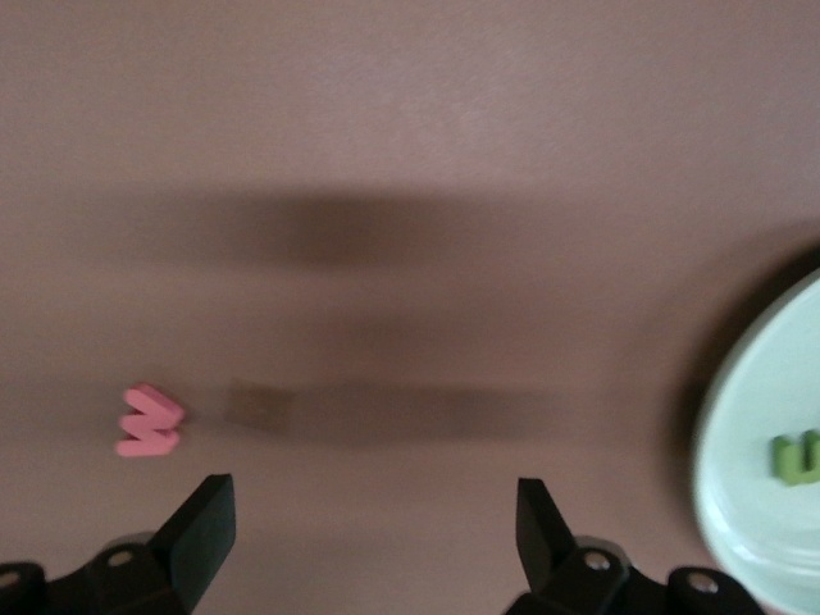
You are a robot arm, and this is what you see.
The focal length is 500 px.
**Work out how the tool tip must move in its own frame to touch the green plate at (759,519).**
Right by 18.2 centimetres; down by 5.2 centimetres; forward by 7.1 centimetres.

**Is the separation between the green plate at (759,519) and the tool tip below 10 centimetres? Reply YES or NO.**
NO.

